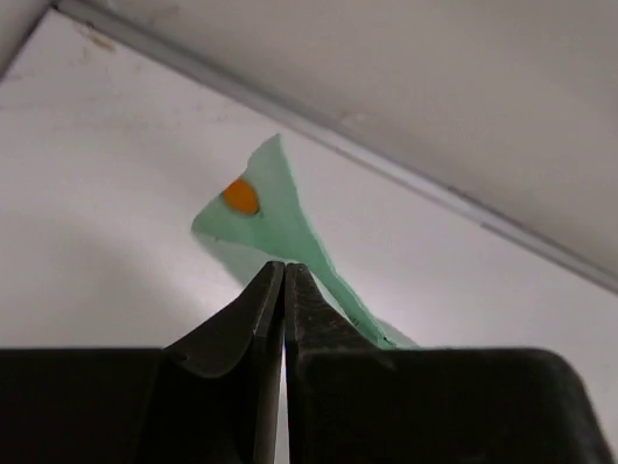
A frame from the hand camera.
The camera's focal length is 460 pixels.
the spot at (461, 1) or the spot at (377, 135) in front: spot at (461, 1)
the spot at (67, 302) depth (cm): 40.7
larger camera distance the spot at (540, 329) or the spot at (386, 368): spot at (540, 329)
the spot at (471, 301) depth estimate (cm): 59.0
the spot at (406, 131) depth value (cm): 54.6
